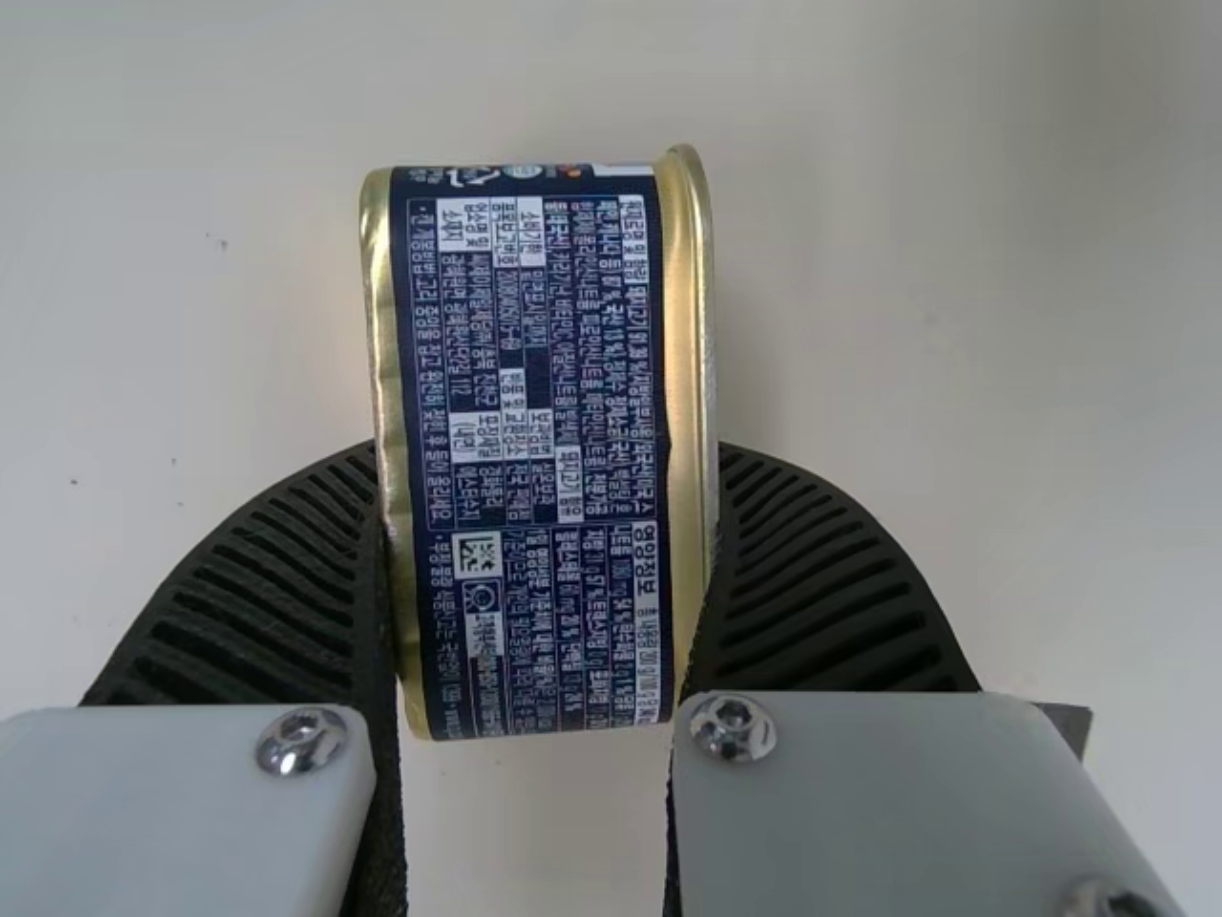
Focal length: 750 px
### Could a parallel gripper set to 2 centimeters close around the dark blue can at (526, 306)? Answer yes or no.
No.

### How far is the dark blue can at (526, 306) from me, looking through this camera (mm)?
Roughly 99 millimeters.

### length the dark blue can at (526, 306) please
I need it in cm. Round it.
Roughly 8 centimeters.

